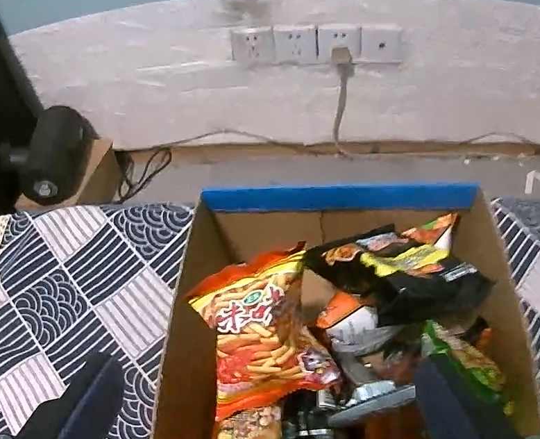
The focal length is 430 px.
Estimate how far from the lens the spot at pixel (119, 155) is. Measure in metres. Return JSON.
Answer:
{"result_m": 1.057}
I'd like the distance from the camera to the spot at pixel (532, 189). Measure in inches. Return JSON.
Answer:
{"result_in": 35.3}
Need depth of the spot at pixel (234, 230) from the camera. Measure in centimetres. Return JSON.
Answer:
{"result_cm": 36.9}
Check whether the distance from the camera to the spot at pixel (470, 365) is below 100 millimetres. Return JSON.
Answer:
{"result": false}
